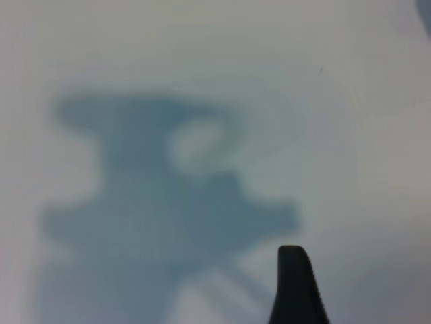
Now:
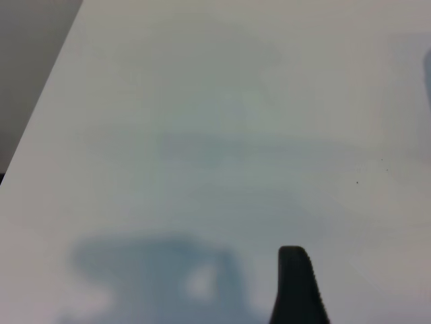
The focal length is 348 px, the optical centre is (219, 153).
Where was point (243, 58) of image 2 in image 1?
out of view
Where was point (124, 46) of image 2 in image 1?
out of view
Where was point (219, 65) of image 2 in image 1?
out of view
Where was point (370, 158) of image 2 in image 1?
[351, 72]
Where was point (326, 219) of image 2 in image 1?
[301, 160]
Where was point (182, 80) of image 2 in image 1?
out of view
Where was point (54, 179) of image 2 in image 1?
out of view
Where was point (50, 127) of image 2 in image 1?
out of view
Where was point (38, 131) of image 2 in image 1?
out of view
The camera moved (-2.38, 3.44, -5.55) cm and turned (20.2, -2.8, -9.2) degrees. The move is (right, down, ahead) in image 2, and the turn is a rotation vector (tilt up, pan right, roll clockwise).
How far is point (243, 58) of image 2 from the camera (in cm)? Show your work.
In image 1: out of view, so can't triangulate
Depth by eye ≈ 31.2 cm
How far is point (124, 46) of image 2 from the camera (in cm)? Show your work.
In image 1: out of view, so can't triangulate
Depth by eye ≈ 32.2 cm
